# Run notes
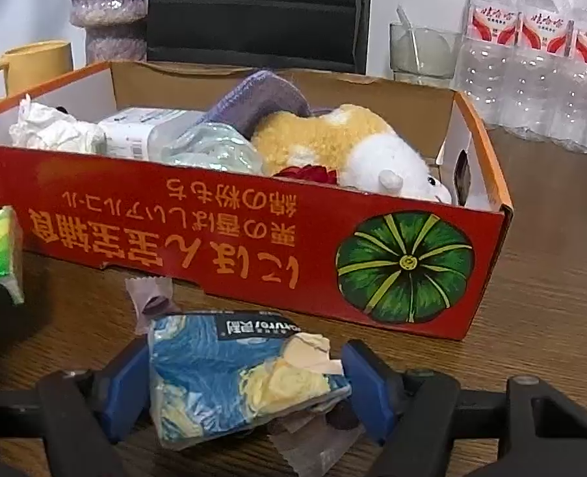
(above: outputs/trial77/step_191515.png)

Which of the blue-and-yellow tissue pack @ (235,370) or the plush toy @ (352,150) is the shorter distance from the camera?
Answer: The blue-and-yellow tissue pack is nearer the lens.
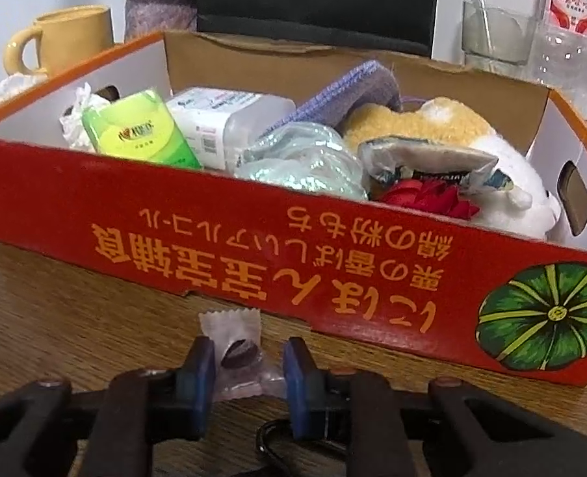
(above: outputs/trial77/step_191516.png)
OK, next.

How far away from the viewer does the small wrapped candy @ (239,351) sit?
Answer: I'd estimate 5.7in.
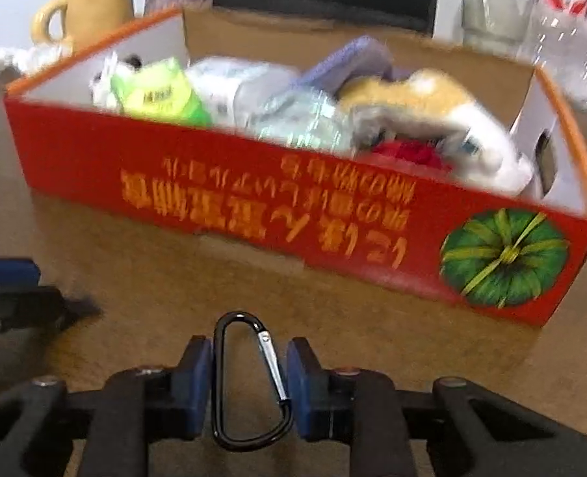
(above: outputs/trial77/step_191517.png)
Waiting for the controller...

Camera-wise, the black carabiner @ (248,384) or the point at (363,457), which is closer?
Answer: The point at (363,457) sits closer.
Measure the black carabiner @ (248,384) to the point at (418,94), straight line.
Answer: Estimated: 8.7in.
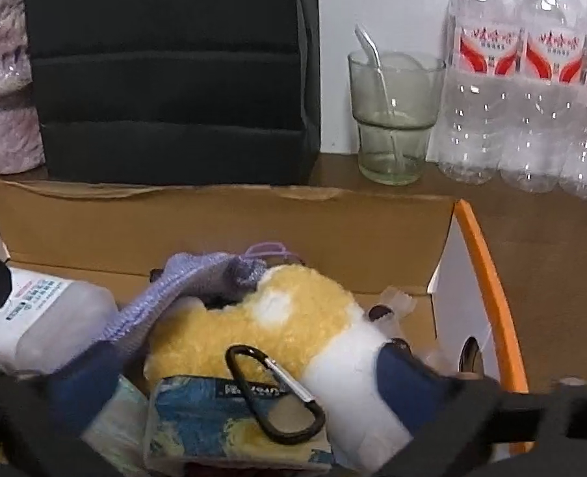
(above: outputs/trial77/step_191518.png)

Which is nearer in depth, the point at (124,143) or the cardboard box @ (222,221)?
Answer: Going with the cardboard box @ (222,221).
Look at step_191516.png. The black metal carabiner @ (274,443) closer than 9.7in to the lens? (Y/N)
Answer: Y
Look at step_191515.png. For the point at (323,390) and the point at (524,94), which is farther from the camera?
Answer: That's the point at (524,94).
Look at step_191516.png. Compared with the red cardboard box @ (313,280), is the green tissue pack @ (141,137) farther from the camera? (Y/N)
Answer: Y
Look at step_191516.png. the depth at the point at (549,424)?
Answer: About 2.9in.
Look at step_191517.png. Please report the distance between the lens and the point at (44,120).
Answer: It's 9.6in away.
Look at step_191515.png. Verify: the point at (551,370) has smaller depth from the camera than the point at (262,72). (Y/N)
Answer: Y
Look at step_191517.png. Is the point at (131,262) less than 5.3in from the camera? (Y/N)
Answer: N
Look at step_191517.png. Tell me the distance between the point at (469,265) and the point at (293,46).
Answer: 10.9in
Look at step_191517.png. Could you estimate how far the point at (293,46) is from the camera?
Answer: 16.1in or so.
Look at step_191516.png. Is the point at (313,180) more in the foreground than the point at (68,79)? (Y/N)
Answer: Y
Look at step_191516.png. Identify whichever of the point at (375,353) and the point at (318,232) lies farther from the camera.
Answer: Probably the point at (375,353).
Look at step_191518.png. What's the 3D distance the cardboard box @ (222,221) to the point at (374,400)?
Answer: I get 5.9in.
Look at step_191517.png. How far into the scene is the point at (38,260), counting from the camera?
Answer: It's about 9.4in away.
